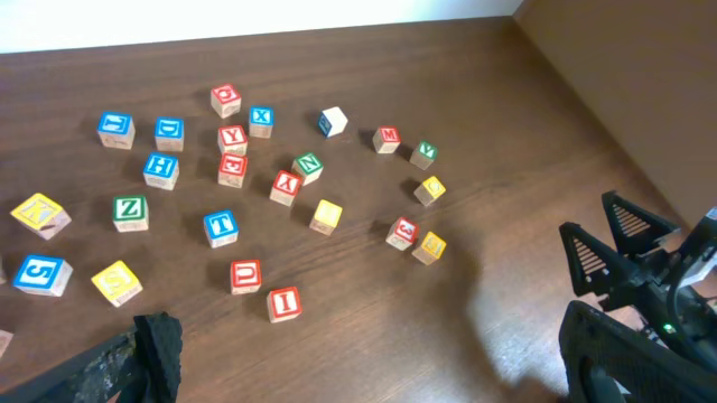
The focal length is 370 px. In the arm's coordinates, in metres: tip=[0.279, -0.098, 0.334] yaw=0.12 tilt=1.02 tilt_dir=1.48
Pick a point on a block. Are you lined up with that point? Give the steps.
Block: pixel (40, 214)
Spot straight below the gripper: (250, 390)
Offset right in the image ≈ -0.231 m
Offset up in the image ≈ 0.149 m
Image right, in the arm's axes = (cos(yaw), sin(yaw)) = (cos(0.12), sin(0.12)) = (0.993, 0.120)
Image up, in the arm's axes = (-sin(yaw), cos(yaw)) = (-0.120, 0.993)
Move = offset right * image right + offset up * image up = -0.231 * (0.993, 0.120) + 0.149 * (-0.120, 0.993) = (-0.247, 0.120) m
Target = tip + move = (0.279, -0.098) + (-0.247, 0.120) = (0.032, 0.022) m
Length of the move = sqrt((-0.247)^2 + 0.120^2) = 0.275 m
Lined up (within 0.02 m)? 0.275 >= 0.02, so no
